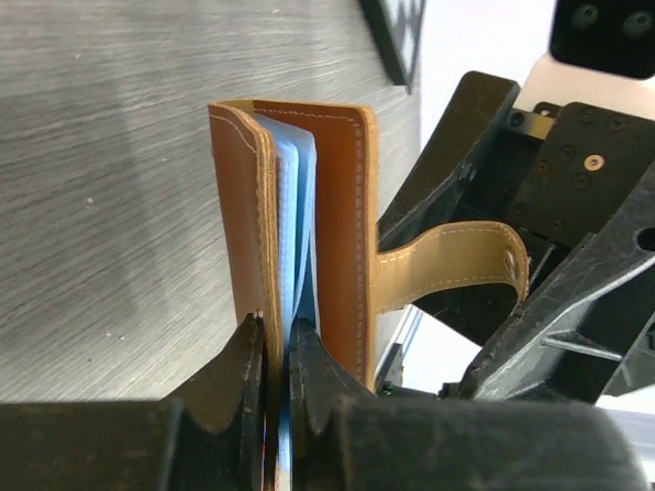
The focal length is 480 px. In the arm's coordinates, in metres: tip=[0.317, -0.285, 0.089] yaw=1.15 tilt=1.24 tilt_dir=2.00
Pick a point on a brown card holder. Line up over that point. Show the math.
Brown card holder: at (468, 253)
Where the gripper would land: (102, 304)
Offset right in the image ≈ 0.039 m
Offset up in the image ≈ 0.022 m
Image right, in the arm's axes = (cos(yaw), sin(yaw)) = (cos(1.15), sin(1.15)) = (0.408, 0.913)
Image up, in the arm's axes = (-sin(yaw), cos(yaw)) = (-0.913, 0.408)
Move = offset right * image right + offset up * image up = 0.039 * (0.408, 0.913) + 0.022 * (-0.913, 0.408) = (-0.004, 0.045) m
Target = tip + move = (0.317, -0.285) + (-0.004, 0.045) = (0.313, -0.240) m
Length of the move = sqrt((-0.004)^2 + 0.045^2) = 0.045 m
Already lined up (within 0.02 m)? 0.045 >= 0.02, so no
